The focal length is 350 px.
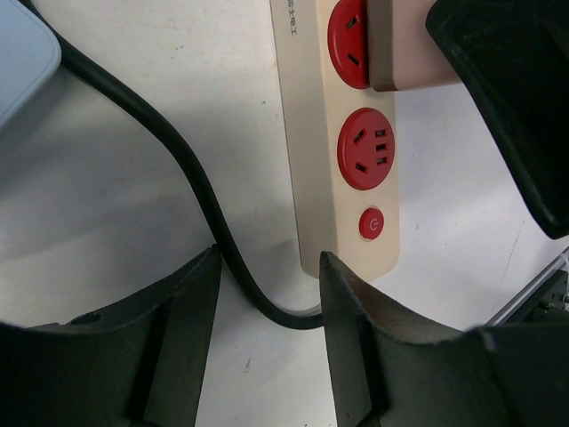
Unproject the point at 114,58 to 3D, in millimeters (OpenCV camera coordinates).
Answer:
(-58, -54, 119)

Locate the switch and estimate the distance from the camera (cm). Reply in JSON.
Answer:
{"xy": [372, 223], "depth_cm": 16.5}

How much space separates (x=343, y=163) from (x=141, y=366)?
0.109 m

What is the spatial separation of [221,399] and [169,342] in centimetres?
10.1

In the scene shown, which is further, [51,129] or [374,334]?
[51,129]

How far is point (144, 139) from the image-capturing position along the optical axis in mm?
128

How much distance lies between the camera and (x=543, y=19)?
0.295 feet

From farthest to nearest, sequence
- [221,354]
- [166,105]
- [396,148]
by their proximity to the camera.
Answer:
[396,148], [221,354], [166,105]

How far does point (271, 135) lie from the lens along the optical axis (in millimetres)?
161

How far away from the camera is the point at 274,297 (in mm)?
177

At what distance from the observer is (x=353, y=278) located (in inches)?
4.25

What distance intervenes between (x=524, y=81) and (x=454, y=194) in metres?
0.184

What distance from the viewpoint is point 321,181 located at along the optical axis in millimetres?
154

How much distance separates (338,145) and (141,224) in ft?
0.279

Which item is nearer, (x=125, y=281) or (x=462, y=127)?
(x=125, y=281)

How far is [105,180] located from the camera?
0.123 m

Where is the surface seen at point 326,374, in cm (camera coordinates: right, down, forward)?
(2.6, 9.7, 21.0)

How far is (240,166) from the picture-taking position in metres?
0.154
